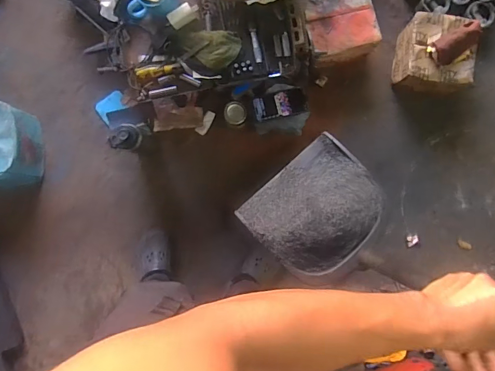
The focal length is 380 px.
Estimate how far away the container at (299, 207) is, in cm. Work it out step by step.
Edge pixels: (274, 256), (365, 166)
Actual span ≈ 27.1 cm
Span in pixels = √((365 − 274)² + (256 − 166)²) = 128 px
Depth = focal length × actual span ÷ span in pixels = 380 × 27.1 ÷ 128 = 80.5 cm
